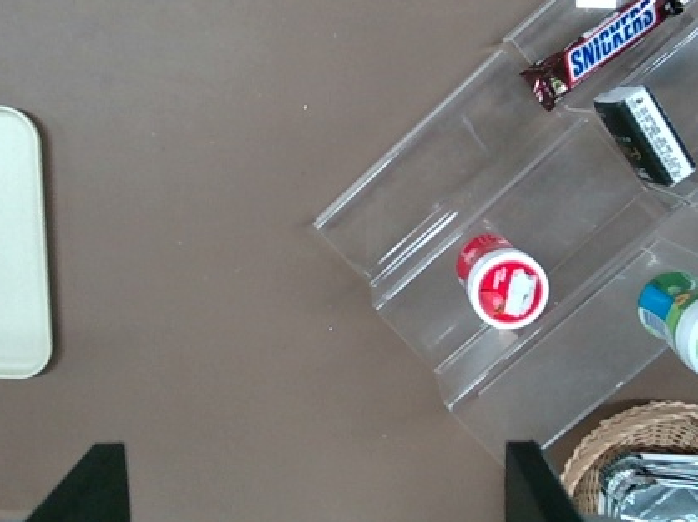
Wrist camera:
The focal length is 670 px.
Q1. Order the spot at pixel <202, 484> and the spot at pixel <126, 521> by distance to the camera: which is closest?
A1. The spot at pixel <126, 521>.

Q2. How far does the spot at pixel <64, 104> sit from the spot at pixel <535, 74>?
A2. Approximately 41.5 centimeters.

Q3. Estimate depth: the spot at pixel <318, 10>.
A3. Approximately 57.3 centimeters.

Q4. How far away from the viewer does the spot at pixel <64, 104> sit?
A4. Approximately 60.2 centimeters.

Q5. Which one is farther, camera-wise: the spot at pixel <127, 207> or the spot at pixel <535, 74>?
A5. The spot at pixel <127, 207>.

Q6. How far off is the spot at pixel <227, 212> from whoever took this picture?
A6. Approximately 61.6 centimeters.

